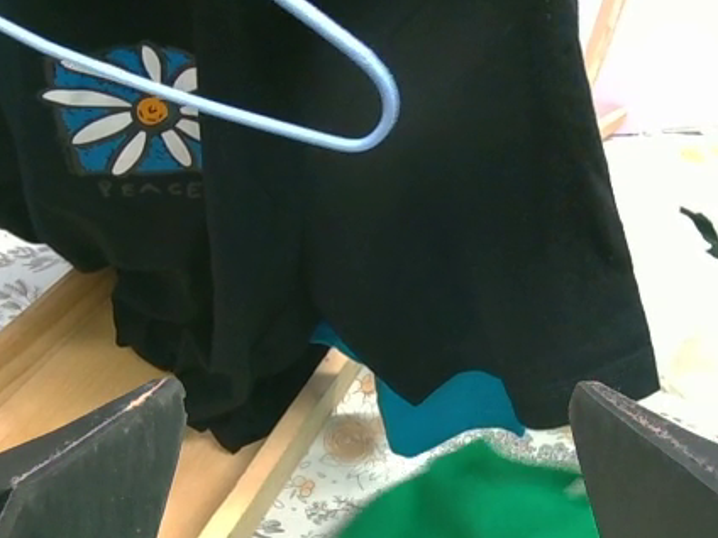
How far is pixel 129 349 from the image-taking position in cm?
55.0

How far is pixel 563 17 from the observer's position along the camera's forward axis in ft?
0.698

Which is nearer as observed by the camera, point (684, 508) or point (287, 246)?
point (684, 508)

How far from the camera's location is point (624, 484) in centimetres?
11.5

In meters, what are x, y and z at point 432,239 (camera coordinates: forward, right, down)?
(0.283, 0.031, -0.012)

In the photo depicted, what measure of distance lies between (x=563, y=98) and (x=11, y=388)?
465 mm

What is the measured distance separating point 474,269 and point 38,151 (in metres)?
0.201

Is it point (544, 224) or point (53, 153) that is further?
point (53, 153)

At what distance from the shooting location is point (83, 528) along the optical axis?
3.97 inches

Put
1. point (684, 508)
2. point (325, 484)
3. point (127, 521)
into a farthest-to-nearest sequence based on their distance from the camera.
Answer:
1. point (325, 484)
2. point (127, 521)
3. point (684, 508)

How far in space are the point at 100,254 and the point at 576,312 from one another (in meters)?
0.270

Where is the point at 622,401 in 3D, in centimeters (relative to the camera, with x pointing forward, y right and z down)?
(12.3, 5.0, 2.5)

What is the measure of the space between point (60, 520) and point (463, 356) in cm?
25.7

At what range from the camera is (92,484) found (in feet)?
0.343

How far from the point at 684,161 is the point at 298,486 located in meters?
0.618

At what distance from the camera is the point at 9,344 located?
1.628 feet

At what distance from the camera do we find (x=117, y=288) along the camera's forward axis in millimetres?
493

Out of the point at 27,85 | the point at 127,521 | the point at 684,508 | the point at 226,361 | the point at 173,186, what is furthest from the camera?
the point at 226,361

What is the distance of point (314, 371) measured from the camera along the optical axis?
491mm

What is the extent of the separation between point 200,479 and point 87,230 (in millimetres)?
213

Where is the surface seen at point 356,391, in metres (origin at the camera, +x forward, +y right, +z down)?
(0.546, -0.002, 0.102)

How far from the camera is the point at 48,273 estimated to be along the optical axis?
60.8 centimetres

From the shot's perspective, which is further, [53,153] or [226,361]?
[226,361]
